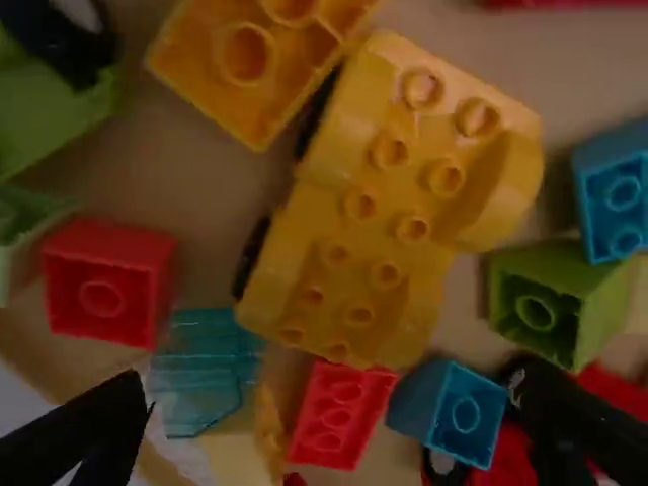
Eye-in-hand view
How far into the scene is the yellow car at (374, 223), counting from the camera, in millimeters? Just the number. 106
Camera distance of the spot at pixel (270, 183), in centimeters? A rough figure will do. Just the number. 13
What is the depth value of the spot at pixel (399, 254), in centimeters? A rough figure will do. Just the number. 11
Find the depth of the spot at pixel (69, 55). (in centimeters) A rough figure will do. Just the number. 9
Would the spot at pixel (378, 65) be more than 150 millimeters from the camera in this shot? no
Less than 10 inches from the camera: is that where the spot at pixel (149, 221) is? yes
